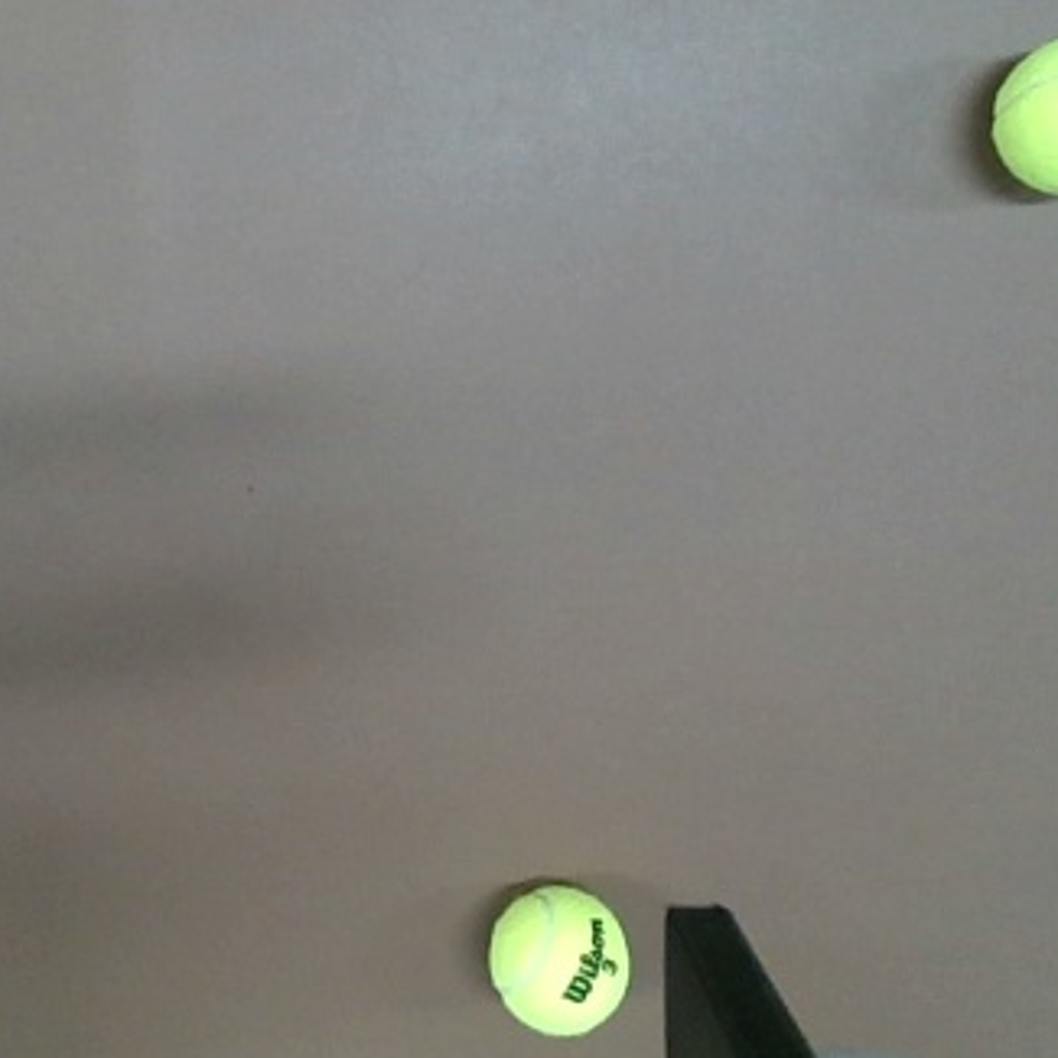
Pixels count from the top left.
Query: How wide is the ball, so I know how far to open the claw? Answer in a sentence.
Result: The true width of the ball is 0.069 m.
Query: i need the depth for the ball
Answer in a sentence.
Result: The estimated depth of the ball from the camera is 0.593 m.
